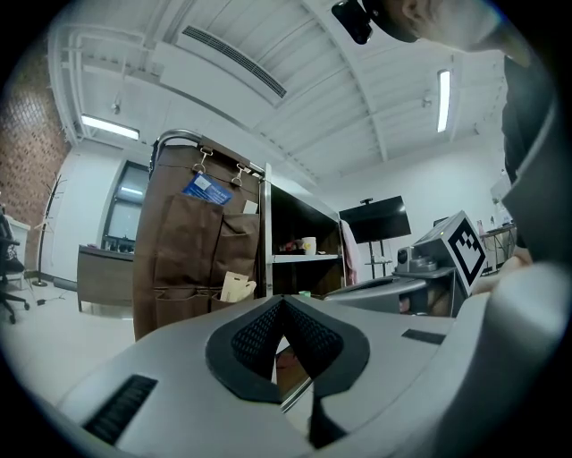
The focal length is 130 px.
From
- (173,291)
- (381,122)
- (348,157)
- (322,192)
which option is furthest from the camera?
(322,192)

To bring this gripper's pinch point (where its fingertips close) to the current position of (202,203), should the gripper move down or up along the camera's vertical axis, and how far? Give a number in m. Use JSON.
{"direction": "up", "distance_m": 0.100}

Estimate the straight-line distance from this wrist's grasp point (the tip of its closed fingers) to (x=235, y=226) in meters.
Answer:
0.207

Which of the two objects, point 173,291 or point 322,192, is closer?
point 173,291

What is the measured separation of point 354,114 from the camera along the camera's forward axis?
1786 mm

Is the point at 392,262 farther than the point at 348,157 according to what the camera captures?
No

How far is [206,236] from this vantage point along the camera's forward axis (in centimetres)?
24.0

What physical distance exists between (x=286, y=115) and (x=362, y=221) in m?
2.550

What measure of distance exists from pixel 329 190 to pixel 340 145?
1355mm

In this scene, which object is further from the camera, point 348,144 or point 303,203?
point 348,144

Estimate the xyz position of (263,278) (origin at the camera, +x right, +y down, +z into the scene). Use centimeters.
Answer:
(-6.0, 13.6, 34.9)

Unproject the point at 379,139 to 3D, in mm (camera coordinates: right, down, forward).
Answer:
(1976, -1878, 2190)

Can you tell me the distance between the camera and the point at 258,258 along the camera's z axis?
361mm

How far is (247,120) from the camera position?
66.28 inches

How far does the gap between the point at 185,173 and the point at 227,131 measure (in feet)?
7.606

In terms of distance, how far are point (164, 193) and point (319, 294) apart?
109.9cm

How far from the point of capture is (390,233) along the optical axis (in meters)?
2.312

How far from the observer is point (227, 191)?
10.21 inches

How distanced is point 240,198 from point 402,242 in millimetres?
3124

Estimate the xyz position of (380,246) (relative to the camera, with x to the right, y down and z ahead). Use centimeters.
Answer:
(197.5, 38.0, 245.9)

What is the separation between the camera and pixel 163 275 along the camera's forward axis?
19.3cm

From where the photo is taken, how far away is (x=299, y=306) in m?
0.081

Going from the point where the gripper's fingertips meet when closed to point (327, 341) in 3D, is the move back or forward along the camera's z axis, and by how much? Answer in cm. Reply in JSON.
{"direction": "back", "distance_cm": 5.7}

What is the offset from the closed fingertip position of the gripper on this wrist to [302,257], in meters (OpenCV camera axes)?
(0.064, 0.069, 0.447)

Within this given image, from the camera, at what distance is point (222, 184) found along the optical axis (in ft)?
1.052

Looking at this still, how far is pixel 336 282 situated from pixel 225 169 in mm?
972

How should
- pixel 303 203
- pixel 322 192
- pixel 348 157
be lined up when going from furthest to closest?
pixel 322 192 > pixel 348 157 > pixel 303 203
